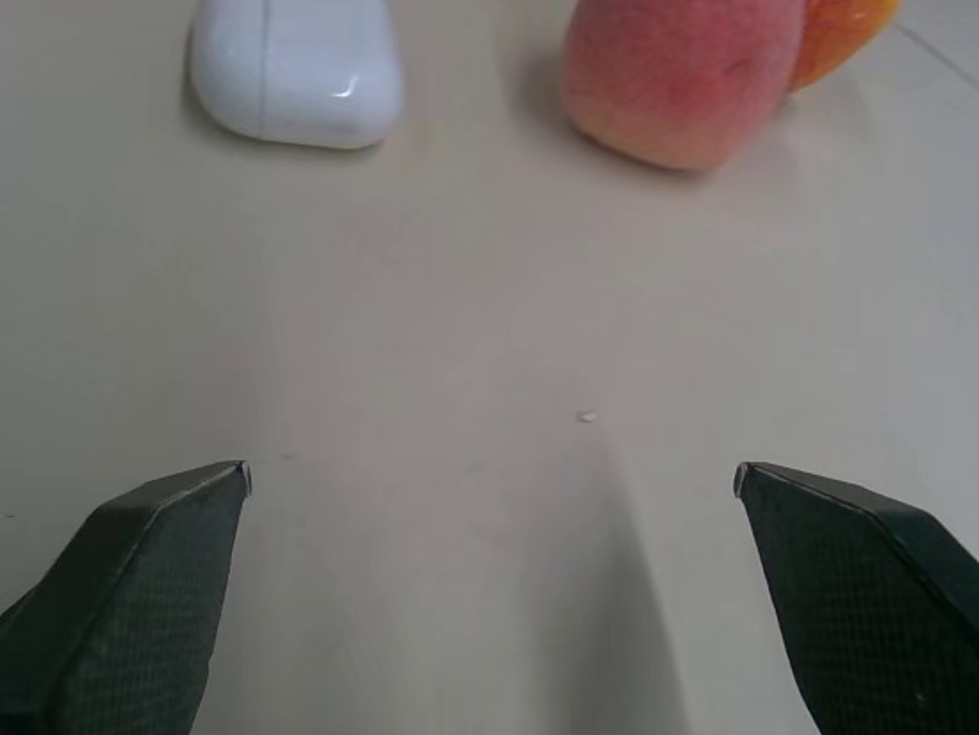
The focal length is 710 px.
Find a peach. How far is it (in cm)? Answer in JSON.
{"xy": [680, 75], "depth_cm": 17.0}
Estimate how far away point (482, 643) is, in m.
0.114
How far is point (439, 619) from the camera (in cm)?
11.5
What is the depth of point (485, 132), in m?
0.191
